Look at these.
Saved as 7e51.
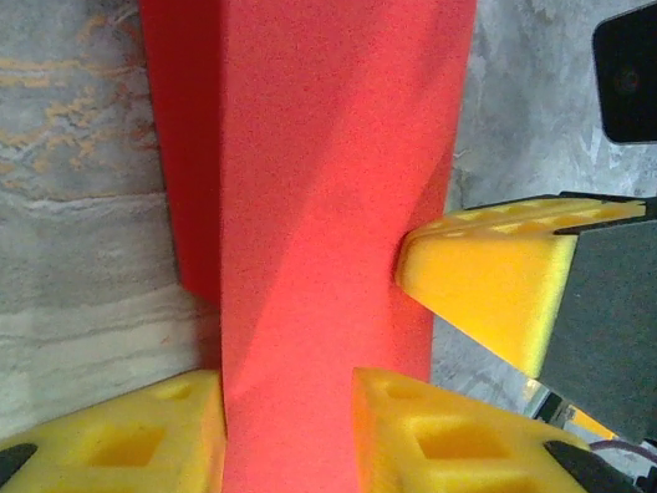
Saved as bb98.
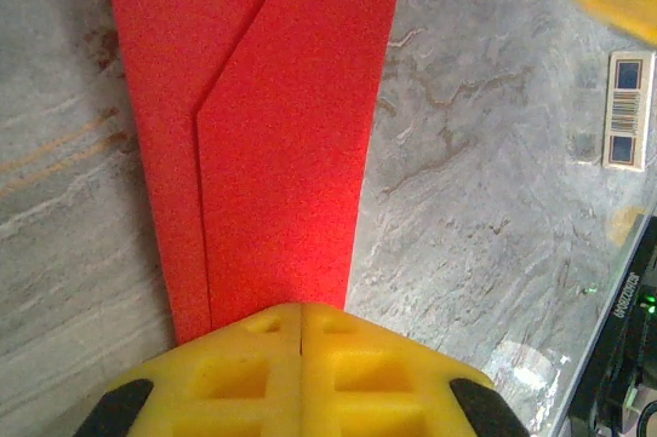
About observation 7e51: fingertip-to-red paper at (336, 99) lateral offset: 1cm to the right
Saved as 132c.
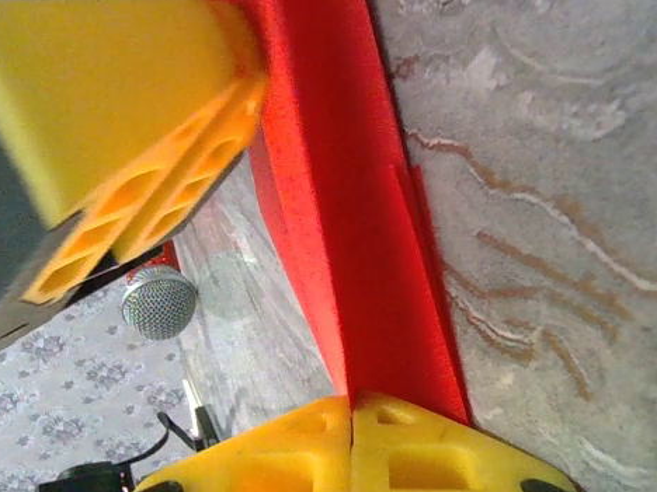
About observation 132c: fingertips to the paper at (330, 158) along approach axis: 1cm
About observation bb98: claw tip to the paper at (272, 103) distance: 5cm
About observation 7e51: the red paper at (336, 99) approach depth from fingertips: 3cm
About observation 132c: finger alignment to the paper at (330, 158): 0cm to the left and 4cm up
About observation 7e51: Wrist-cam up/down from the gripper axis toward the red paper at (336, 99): up
